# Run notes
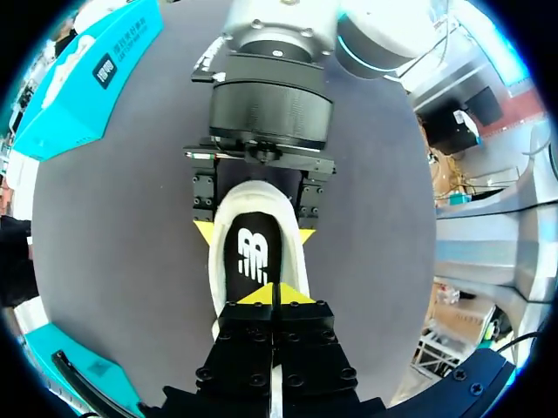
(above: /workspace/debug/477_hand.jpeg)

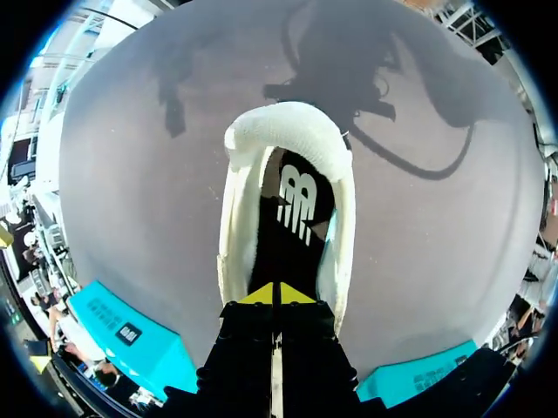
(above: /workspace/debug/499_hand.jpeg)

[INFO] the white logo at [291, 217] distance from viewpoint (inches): 6
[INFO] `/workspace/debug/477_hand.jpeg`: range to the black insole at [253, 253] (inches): 7
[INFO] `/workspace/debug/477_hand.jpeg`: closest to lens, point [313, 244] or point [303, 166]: point [303, 166]
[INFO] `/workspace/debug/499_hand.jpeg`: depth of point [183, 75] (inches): 6
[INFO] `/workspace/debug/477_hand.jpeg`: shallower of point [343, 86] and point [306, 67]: point [306, 67]
